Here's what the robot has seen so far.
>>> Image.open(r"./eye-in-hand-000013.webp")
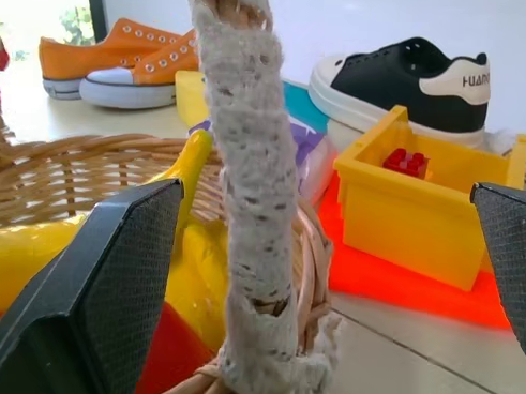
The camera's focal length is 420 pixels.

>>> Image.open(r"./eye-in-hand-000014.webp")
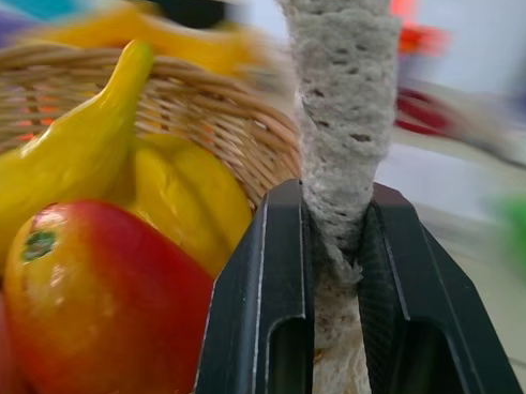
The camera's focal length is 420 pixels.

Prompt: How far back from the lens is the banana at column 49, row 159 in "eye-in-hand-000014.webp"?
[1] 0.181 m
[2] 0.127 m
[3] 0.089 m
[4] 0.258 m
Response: [1] 0.181 m

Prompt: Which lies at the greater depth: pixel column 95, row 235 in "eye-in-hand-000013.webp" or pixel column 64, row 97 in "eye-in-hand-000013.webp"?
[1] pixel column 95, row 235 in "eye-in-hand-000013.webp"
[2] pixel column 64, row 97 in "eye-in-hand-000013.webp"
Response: [2] pixel column 64, row 97 in "eye-in-hand-000013.webp"

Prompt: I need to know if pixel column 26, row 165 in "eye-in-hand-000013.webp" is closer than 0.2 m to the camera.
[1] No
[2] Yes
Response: [1] No

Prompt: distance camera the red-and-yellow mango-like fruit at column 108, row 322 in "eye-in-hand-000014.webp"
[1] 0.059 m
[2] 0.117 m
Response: [2] 0.117 m

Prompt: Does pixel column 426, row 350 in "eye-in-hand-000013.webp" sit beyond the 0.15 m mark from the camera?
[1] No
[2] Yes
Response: [2] Yes

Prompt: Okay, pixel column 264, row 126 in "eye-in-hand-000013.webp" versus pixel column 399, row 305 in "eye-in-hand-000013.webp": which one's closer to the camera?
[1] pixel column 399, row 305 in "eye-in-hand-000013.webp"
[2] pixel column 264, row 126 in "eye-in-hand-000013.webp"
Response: [2] pixel column 264, row 126 in "eye-in-hand-000013.webp"

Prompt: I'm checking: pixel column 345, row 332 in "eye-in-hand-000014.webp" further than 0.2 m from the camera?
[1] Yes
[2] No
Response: [2] No

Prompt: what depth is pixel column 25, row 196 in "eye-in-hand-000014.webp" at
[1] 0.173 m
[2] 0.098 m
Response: [1] 0.173 m

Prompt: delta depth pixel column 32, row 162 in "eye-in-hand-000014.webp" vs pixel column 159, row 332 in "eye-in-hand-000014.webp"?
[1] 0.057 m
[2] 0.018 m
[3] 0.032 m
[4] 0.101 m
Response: [1] 0.057 m

